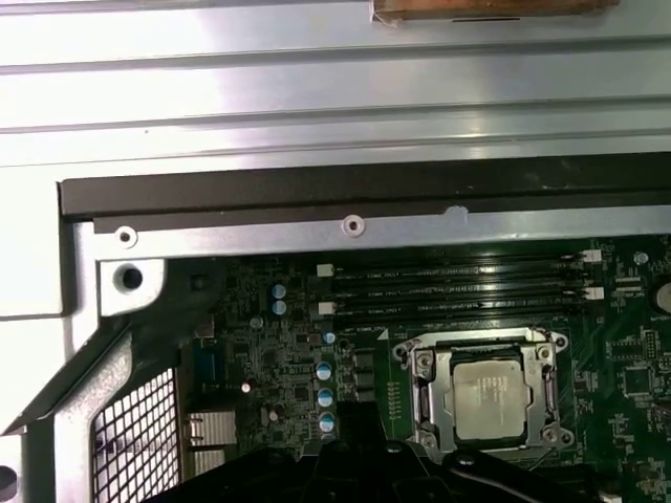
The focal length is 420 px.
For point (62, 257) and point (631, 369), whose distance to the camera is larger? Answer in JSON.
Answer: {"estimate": "point (631, 369)"}
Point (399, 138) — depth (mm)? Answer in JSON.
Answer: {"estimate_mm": 273}
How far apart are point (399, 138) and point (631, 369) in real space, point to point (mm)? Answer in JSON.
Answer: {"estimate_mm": 197}
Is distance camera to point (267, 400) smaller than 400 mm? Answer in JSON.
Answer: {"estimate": true}
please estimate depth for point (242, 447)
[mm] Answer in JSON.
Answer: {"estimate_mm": 226}
